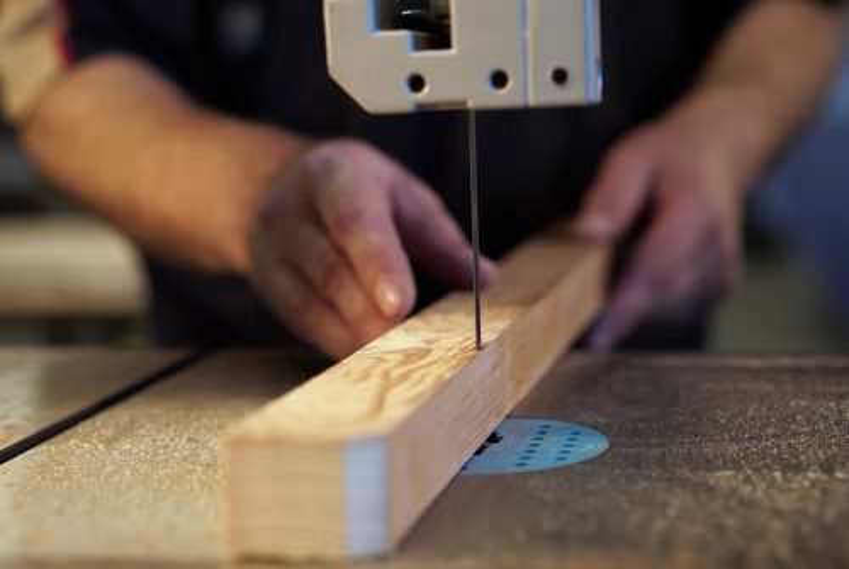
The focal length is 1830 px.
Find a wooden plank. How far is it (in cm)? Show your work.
Location: (401, 413)
Edge pixels: (231, 546), (605, 253)
Size in pixels = sqrt((605 - 231)**2 + (546 - 253)**2) = 475 px
Real size ~ 18.0 cm
Depth = focal length * real size / size in pixels = 1830 * 18.0 / 475 = 69.3 cm
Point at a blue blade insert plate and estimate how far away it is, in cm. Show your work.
Location: (534, 447)
Edge pixels: (462, 467), (605, 437)
Size in pixels = sqrt((605 - 462)**2 + (467 - 437)**2) = 146 px
Real size ~ 6.1 cm
Depth = focal length * real size / size in pixels = 1830 * 6.1 / 146 = 76.5 cm
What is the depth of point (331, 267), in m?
0.863
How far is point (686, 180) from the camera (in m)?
1.080
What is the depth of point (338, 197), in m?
0.869
